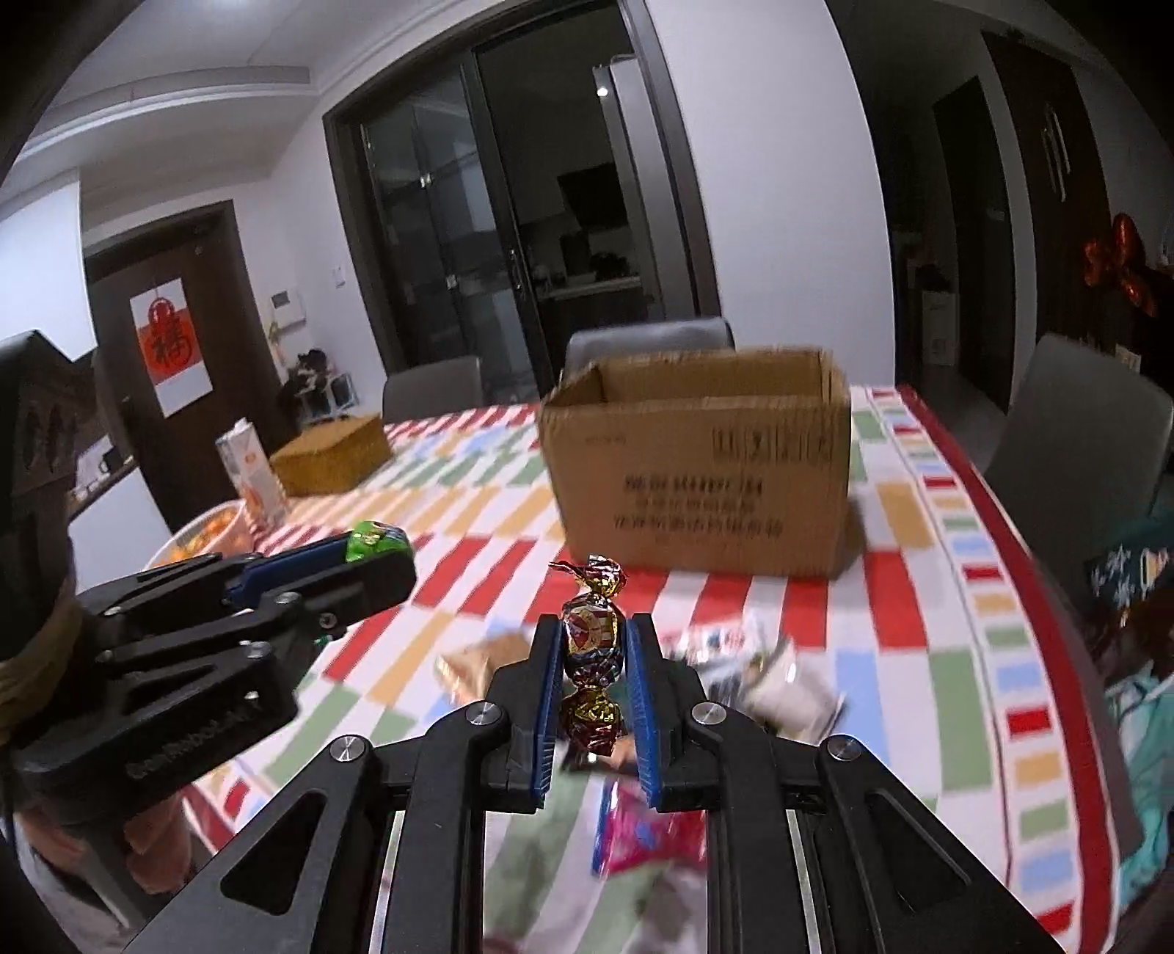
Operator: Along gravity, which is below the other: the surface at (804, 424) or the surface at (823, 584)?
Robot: surface at (823, 584)
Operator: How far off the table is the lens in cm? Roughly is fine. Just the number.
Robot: 25
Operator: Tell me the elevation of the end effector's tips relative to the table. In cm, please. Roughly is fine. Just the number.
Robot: 16
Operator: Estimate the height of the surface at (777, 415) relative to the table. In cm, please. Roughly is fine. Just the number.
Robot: 14
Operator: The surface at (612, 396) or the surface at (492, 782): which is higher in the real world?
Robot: surface at (492, 782)
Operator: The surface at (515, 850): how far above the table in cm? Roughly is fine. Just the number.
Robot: 0
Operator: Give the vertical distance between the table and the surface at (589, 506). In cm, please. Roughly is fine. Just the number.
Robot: 7
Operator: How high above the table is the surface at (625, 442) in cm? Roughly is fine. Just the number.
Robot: 12
